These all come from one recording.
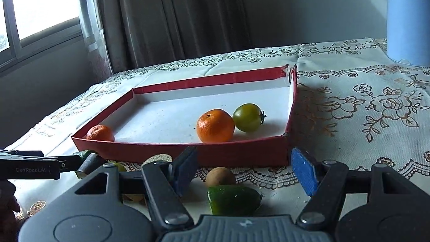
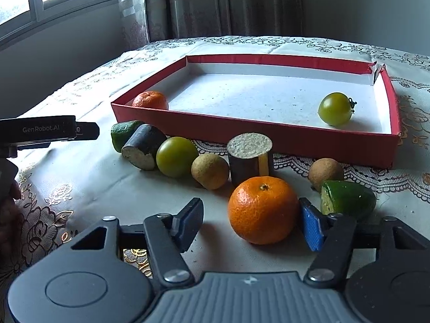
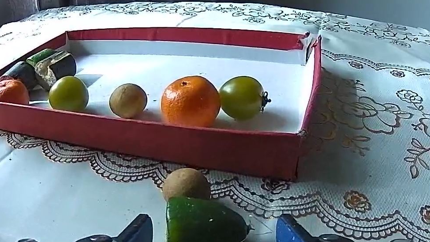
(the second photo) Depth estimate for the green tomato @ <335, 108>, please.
234 millimeters
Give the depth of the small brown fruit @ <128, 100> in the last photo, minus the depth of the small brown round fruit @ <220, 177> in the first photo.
67 millimeters
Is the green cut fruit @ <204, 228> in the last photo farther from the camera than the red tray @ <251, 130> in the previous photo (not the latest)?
no
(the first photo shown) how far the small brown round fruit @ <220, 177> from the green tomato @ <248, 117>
93 millimeters
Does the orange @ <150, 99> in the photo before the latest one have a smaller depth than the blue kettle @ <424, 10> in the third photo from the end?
yes
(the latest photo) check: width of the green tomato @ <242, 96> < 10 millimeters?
no
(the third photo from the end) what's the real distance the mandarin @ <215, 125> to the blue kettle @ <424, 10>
418 millimeters
